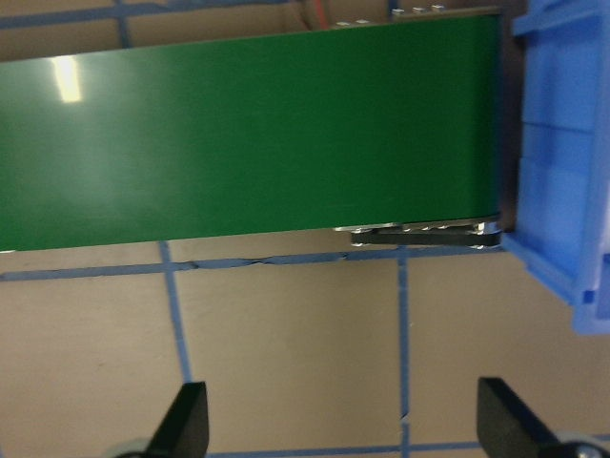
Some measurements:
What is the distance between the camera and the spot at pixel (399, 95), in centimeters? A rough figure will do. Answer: Approximately 34 cm.
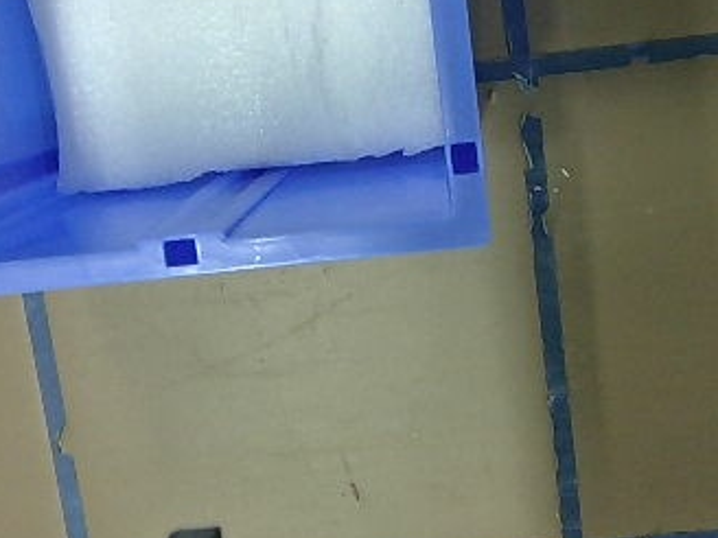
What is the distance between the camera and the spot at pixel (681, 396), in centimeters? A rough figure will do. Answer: Approximately 48 cm.
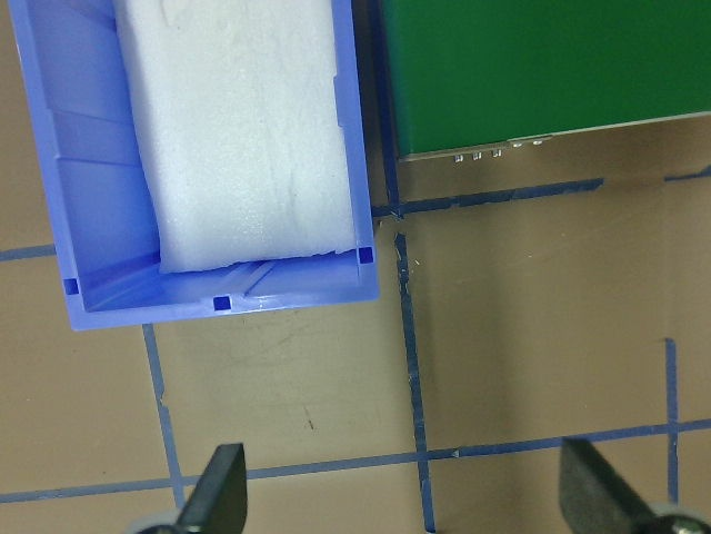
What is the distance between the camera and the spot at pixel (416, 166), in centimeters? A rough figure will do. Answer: Approximately 45 cm.
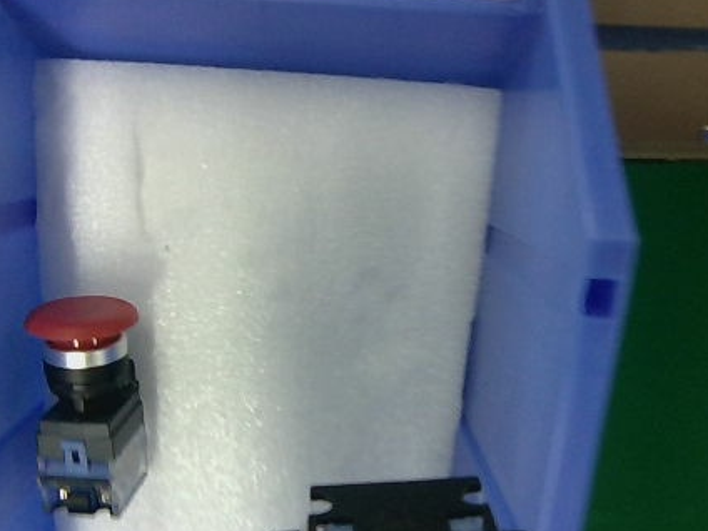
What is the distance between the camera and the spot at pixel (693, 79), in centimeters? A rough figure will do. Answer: Approximately 33 cm.
